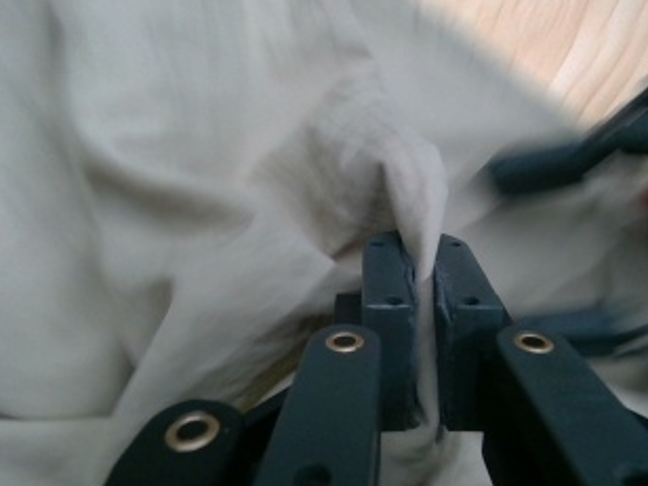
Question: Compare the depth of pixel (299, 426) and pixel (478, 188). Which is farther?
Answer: pixel (478, 188)

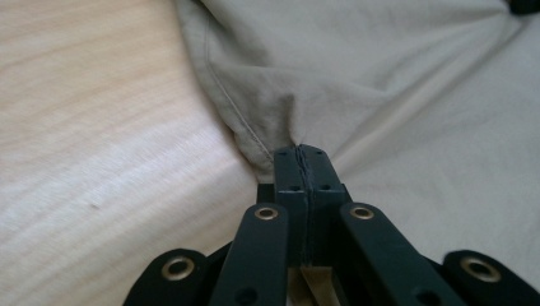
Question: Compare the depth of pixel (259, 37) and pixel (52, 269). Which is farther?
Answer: pixel (259, 37)

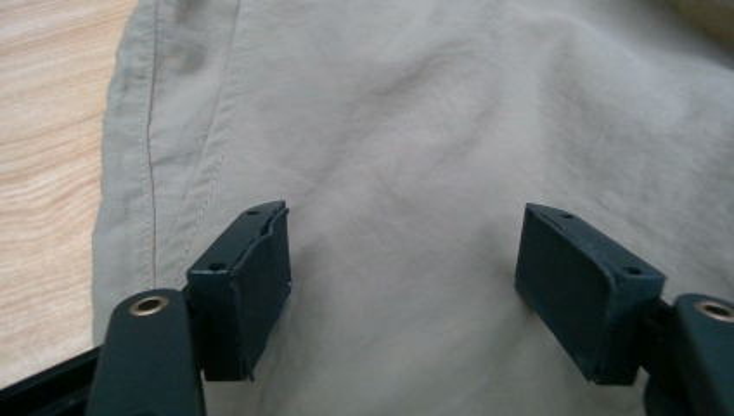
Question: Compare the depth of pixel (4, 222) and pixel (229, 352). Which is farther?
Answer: pixel (4, 222)

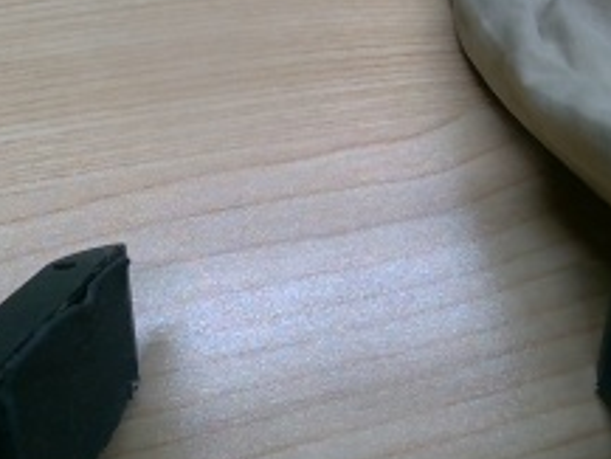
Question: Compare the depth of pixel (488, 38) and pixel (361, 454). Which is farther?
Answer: pixel (488, 38)

